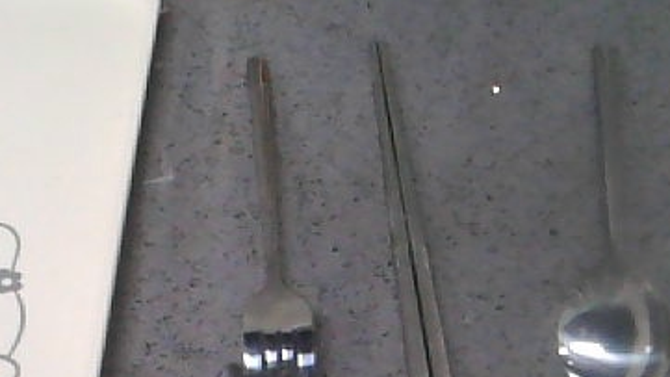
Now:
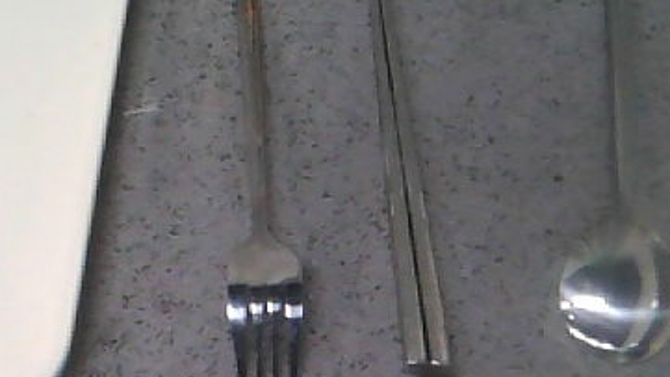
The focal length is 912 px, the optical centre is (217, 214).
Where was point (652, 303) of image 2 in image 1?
[646, 348]
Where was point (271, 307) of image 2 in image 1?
[285, 354]
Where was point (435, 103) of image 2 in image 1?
[436, 164]
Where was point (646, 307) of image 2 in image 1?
[641, 352]
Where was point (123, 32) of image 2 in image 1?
[144, 102]
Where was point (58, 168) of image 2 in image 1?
[84, 226]
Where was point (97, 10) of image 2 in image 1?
[120, 83]
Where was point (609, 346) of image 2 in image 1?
out of view
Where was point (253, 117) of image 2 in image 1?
[265, 179]
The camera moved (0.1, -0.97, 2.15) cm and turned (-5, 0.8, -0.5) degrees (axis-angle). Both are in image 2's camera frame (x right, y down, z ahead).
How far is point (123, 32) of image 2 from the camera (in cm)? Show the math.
Same point in image 1: (144, 102)
Lens distortion: small
With the camera's turn undone = (144, 102) rotated by (5, -0.8, 0.5) degrees = (131, 19)
Disparity in y = 19 - 32 = -13 px
Pixels from centre = 19 - 214 = -195 px
Depth = (focal length · move down - pixels from centre · move ahead) / disparity = (912 · (-0.97) - (-195) · 2.15) / (-13) = (-884.64 - (-419.25)) / (-13) = -465.39 / (-13) = 35.8 cm
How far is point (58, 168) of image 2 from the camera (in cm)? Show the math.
Same point in image 1: (84, 226)
Lens distortion: small
With the camera's turn undone = (84, 226) rotated by (5, -0.8, 0.5) degrees = (71, 145)
Disparity in y = 145 - 168 = -23 px
Pixels from centre = 145 - 214 = -69 px
Depth = (focal length · move down - pixels from centre · move ahead) / disparity = (912 · (-0.97) - (-69) · 2.15) / (-23) = (-884.64 - (-148.35)) / (-23) = -736.29 / (-23) = 32.0 cm
